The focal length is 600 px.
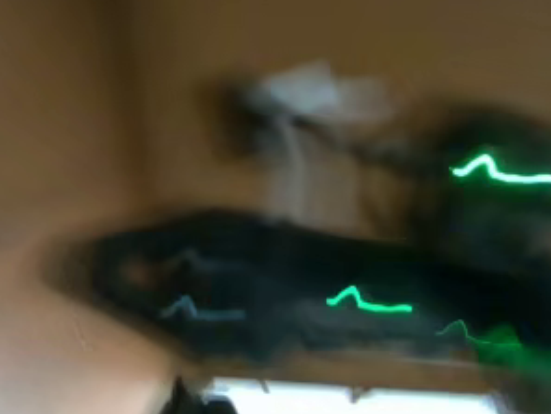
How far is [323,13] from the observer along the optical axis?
813 millimetres

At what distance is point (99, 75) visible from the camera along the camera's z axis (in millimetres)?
645

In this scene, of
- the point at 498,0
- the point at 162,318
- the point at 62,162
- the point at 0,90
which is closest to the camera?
the point at 162,318

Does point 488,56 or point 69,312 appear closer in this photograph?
point 69,312

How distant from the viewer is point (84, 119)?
0.611 metres

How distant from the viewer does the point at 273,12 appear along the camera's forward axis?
0.816 meters

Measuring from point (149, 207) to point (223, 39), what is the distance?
25.4 centimetres

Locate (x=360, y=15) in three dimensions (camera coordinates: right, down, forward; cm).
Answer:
(11.0, -25.2, 81.1)

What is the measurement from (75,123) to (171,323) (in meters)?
0.399

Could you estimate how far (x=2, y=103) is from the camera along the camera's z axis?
483 mm

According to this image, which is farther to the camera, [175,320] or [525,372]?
[525,372]

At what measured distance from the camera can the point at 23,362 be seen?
49.6 centimetres

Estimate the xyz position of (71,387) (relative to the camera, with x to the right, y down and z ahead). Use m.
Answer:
(-0.200, 0.176, 0.570)

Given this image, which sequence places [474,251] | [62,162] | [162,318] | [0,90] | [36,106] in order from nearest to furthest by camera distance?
[162,318], [474,251], [0,90], [36,106], [62,162]

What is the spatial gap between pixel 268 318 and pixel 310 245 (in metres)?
0.036

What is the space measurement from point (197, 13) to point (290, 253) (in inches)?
24.95

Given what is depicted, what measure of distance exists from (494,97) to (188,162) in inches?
16.32

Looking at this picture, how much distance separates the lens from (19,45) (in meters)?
0.509

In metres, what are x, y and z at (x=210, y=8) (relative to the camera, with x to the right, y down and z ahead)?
(-0.090, -0.271, 0.819)

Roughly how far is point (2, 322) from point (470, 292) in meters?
0.370

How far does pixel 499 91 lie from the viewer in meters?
0.815

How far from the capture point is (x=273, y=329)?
260mm

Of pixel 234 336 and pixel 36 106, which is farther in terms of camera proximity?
pixel 36 106
